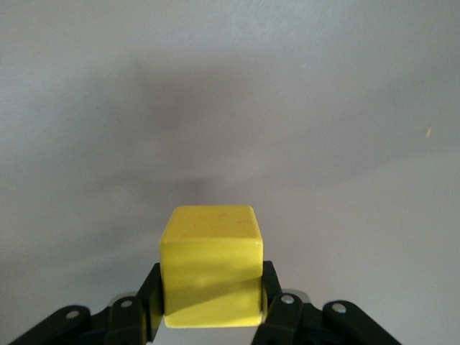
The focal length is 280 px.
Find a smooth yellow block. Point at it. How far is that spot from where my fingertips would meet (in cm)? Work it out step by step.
Where the fingertips would meet: at (213, 274), depth ≈ 16.4 cm
Smooth yellow block: at (211, 246), depth ≈ 13.2 cm
Forward = object depth − fingertip depth = 13.2 − 16.4 = -3.2 cm
Right of the fingertips ≈ 0.1 cm
Down from the fingertips ≈ -2.5 cm
Distance = √(forward² + right² + down²) = √((-3.2)² + 0.1² + (-2.5)²) = 4.1 cm
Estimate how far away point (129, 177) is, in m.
0.254
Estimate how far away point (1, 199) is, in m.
0.260
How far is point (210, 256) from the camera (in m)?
0.133
